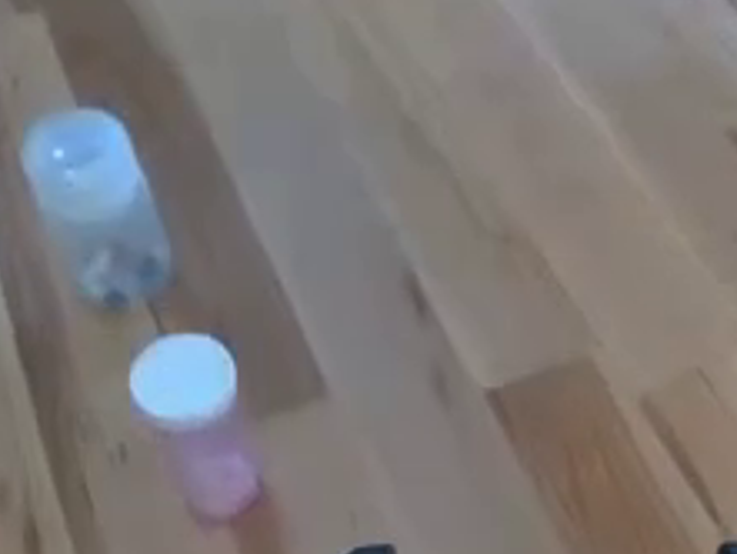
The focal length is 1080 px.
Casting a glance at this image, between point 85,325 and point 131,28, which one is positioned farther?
point 131,28

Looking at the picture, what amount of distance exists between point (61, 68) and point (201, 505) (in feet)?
0.71

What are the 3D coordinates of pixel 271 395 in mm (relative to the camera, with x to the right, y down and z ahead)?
(-30, 39, 348)

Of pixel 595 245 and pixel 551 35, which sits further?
pixel 551 35

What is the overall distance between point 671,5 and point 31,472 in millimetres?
317

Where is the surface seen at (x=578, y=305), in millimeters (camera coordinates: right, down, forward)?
(72, 10, 363)

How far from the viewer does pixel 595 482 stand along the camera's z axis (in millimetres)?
319

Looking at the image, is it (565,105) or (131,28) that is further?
(131,28)

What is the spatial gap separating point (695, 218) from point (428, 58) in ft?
0.43

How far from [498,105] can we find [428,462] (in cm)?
16.2

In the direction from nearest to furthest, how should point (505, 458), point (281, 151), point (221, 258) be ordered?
1. point (505, 458)
2. point (221, 258)
3. point (281, 151)

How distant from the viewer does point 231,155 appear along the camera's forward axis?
1.374 ft

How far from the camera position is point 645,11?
1.509 feet

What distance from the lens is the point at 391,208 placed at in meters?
0.40

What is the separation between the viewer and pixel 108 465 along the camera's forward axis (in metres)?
0.34

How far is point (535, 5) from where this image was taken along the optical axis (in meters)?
0.47

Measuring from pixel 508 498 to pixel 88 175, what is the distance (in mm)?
157

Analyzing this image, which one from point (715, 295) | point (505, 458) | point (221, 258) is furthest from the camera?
point (221, 258)

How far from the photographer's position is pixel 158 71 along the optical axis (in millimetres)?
452

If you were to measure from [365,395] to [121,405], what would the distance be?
0.08 m

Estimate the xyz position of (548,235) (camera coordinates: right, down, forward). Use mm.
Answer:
(65, -14, 384)

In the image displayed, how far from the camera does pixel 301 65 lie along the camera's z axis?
0.45 meters

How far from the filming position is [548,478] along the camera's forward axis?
1.054 ft
